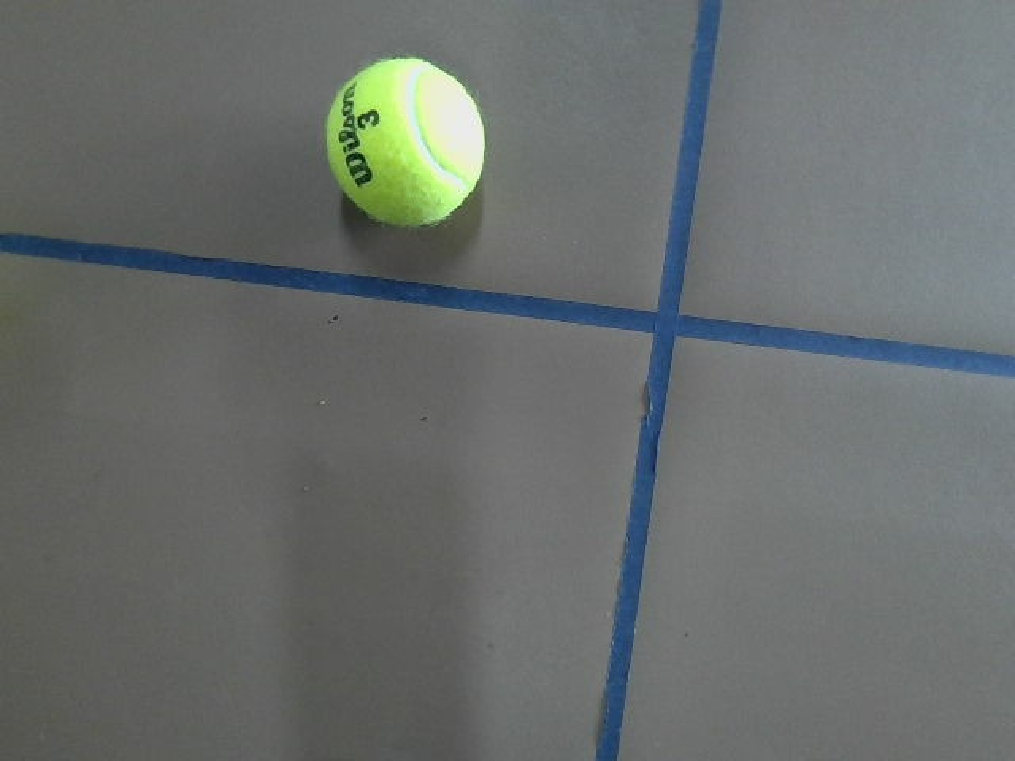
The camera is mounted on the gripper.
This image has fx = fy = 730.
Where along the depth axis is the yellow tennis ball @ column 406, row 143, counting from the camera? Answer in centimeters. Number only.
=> 28.6
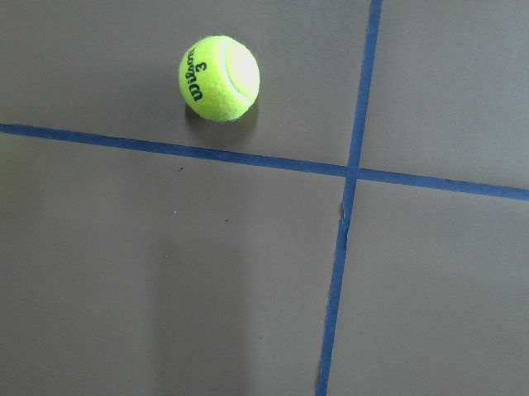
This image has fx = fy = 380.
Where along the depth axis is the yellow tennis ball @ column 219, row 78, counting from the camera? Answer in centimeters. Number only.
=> 29.1
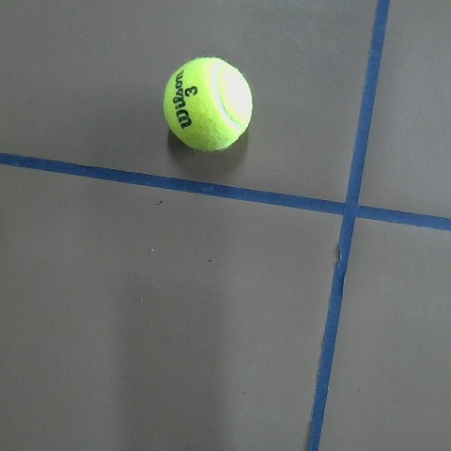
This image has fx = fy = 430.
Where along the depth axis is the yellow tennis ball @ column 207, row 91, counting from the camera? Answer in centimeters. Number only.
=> 30.1
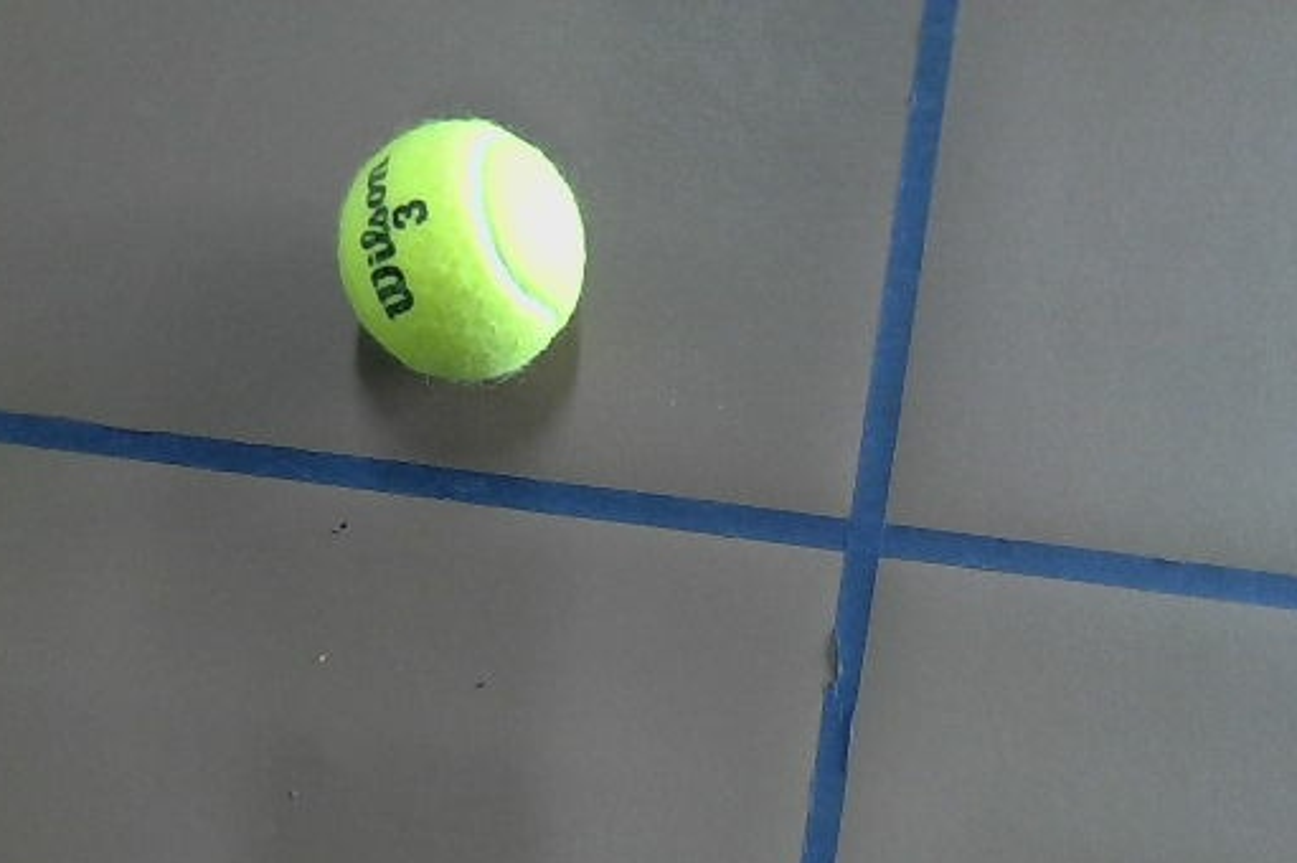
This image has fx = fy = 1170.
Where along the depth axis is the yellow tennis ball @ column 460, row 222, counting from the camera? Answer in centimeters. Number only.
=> 29.2
